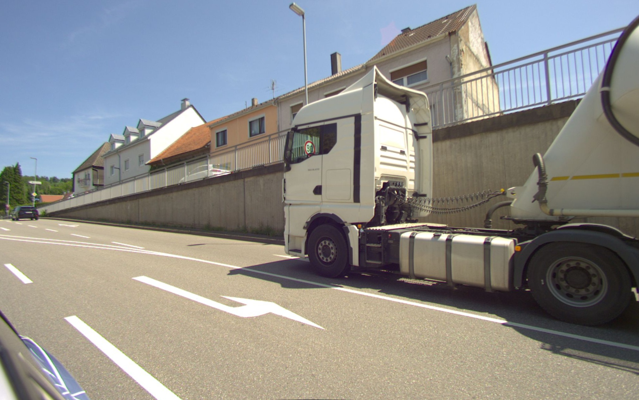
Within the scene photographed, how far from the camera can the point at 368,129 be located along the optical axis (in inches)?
233

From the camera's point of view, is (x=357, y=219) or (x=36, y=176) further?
(x=36, y=176)

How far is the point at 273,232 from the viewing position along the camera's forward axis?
13279 mm

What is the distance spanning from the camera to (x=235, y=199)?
15415mm

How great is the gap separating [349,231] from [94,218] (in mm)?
30030

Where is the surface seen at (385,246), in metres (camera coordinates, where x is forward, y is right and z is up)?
(5.60, 1.20, -0.78)

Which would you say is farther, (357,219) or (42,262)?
(42,262)

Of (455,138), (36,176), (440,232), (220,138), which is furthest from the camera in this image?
(36,176)

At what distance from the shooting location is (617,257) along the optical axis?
386 cm

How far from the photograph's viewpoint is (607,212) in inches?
166

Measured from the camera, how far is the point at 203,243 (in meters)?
12.9

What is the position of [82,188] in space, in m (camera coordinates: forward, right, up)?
(48.70, -34.03, 1.45)

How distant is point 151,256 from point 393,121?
7.88m

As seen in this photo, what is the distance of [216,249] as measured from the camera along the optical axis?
1092 centimetres

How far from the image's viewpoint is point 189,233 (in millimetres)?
16049

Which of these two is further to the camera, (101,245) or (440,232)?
(101,245)

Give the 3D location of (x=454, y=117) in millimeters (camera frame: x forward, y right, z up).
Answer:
(7227, 3045, 1724)

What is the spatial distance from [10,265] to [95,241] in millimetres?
5672

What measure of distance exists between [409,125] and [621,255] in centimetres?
315

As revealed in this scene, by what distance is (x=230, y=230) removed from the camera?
616 inches

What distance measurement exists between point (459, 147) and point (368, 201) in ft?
9.08

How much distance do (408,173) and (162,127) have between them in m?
38.8

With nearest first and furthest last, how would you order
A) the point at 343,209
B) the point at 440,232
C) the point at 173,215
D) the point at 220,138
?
the point at 440,232, the point at 343,209, the point at 173,215, the point at 220,138
